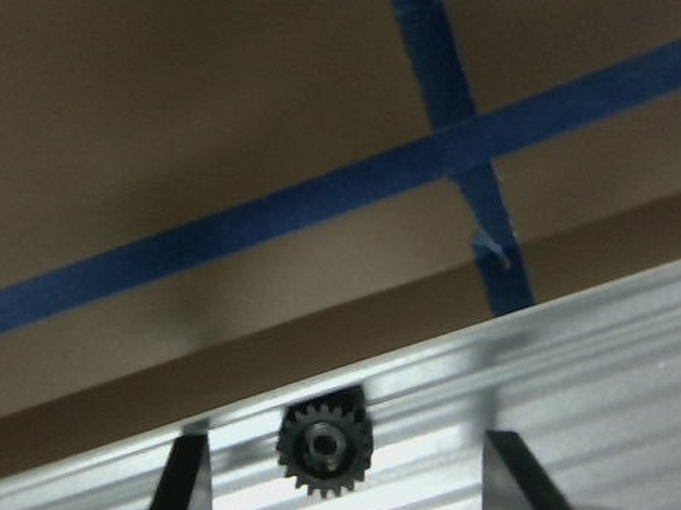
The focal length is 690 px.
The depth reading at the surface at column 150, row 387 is 6 inches.
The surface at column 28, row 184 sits 6 inches from the camera.
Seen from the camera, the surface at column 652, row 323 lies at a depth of 6 inches.
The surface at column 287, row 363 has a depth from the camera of 6 inches.
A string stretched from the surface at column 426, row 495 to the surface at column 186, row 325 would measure 3 inches.
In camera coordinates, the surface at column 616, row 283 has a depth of 6 inches.
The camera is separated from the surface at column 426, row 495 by 7 inches.
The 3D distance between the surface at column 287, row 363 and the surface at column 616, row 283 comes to 3 inches.
